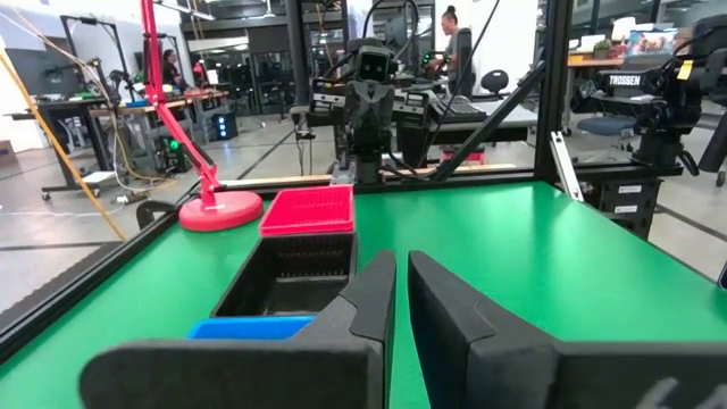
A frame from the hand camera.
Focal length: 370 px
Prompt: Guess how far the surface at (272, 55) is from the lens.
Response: Around 484 cm

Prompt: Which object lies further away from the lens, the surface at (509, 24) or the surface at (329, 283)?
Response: The surface at (509, 24)

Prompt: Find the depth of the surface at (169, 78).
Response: Around 417 cm

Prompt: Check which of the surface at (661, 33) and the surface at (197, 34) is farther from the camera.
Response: The surface at (197, 34)

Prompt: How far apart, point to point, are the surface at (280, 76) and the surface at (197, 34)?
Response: Around 110 cm

